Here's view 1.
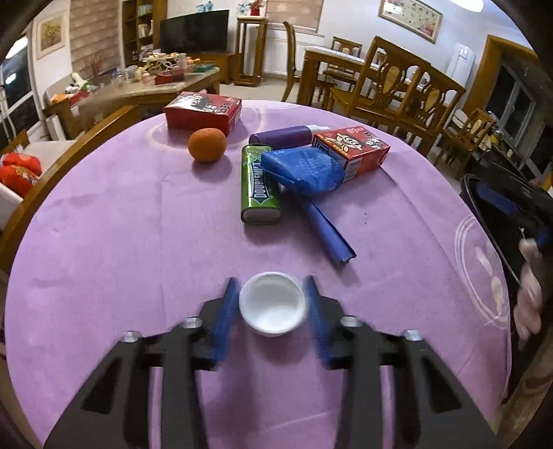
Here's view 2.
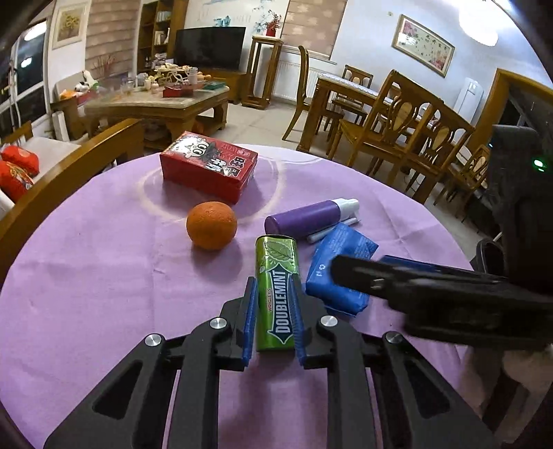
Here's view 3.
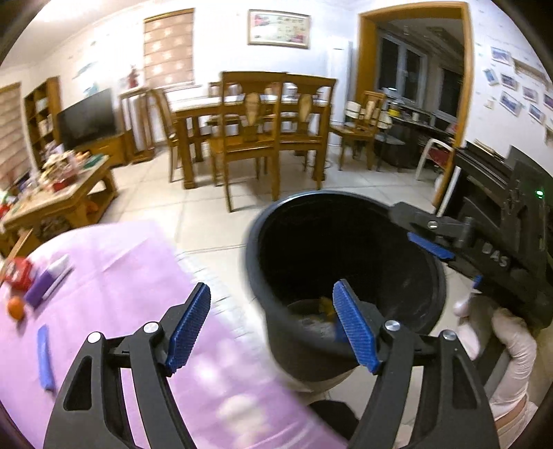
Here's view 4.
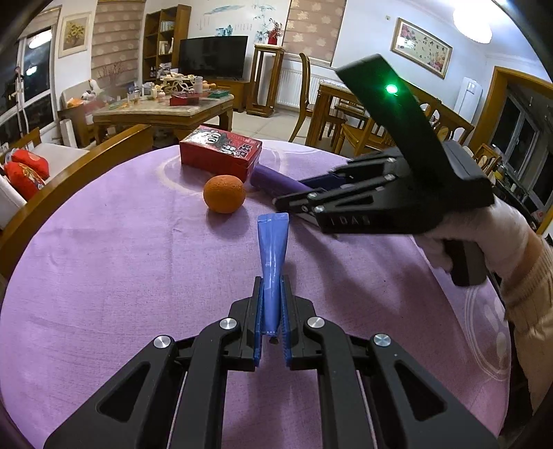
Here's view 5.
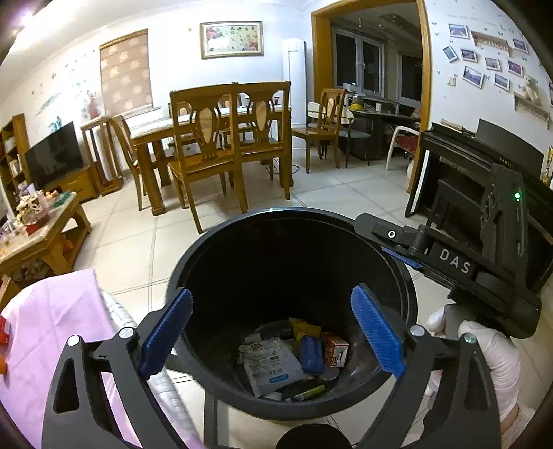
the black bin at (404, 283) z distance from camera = 20.3 cm
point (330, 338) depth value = 38.2 cm
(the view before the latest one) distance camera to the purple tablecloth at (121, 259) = 14.0 cm
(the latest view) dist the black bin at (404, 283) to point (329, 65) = 391.8 cm
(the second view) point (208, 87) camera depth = 152.4 cm
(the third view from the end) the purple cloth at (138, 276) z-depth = 20.9 cm
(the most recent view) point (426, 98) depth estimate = 129.7 cm
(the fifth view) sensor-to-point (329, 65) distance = 272.0 cm
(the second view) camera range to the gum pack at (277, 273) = 13.7 cm
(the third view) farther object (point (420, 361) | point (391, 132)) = point (391, 132)
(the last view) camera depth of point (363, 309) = 9.7 cm
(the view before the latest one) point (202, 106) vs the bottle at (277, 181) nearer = the bottle at (277, 181)
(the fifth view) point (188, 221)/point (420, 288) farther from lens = point (188, 221)
